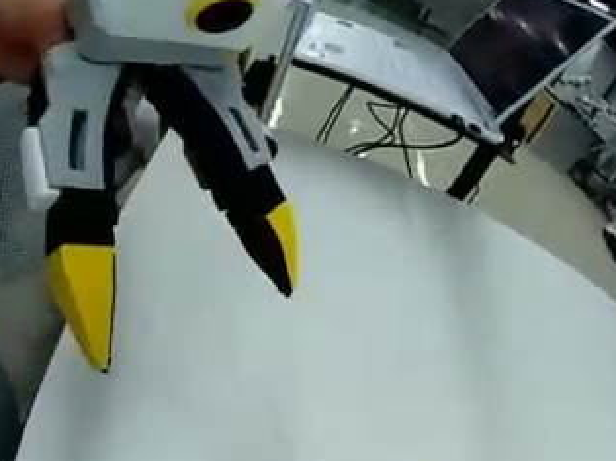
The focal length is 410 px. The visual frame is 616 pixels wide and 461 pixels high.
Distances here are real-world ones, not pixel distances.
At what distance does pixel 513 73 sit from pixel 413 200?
243 mm

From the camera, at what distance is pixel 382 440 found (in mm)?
298

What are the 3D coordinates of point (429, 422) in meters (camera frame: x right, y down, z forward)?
(0.115, 0.163, 0.329)

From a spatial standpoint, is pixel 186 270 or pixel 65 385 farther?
pixel 186 270

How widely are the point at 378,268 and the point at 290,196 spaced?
0.13 meters

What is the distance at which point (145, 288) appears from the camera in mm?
319

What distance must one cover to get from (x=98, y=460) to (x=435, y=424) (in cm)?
28.4

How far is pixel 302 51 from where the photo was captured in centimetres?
45.7

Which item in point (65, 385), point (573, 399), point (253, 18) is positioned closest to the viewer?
point (253, 18)

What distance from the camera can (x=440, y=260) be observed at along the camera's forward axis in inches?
19.94

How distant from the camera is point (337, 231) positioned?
0.46 m

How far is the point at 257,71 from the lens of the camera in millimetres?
2180

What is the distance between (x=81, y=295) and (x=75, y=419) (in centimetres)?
15.3

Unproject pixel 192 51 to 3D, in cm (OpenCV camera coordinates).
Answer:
(-4.7, -8.6, 17.3)

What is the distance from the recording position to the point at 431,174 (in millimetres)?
2415

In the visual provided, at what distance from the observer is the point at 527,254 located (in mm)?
643

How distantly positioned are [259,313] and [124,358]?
0.12 m

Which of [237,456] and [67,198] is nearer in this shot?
[67,198]

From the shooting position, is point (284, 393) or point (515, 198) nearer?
point (284, 393)

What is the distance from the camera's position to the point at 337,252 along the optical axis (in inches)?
17.18

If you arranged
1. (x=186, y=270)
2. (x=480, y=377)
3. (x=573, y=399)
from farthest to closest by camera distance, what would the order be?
(x=573, y=399), (x=480, y=377), (x=186, y=270)

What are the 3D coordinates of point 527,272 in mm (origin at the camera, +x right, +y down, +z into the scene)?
(356, 43, 600)

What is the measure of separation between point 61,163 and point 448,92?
1.708 feet
